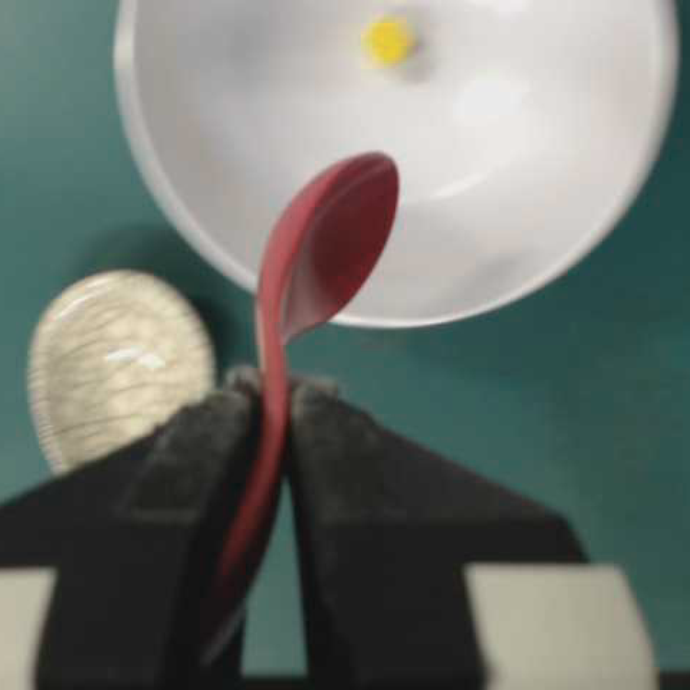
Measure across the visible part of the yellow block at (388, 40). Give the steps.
Actual size ≈ 1.6 cm
Edges: (368, 55), (411, 26)
Apparent size = sqrt((411 - 368)^2 + (55 - 26)^2) = 52 px
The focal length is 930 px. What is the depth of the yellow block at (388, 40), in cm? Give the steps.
Distance from the camera = focal length * actual size / apparent size = 930 * 1.6 / 52 = 28.6 cm
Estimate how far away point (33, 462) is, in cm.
35.9
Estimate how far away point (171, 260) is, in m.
0.343
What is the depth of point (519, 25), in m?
0.303
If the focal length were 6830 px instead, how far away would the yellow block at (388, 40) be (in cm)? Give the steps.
Distance from the camera = focal length * actual size / apparent size = 6830 * 1.6 / 52 = 210.2 cm
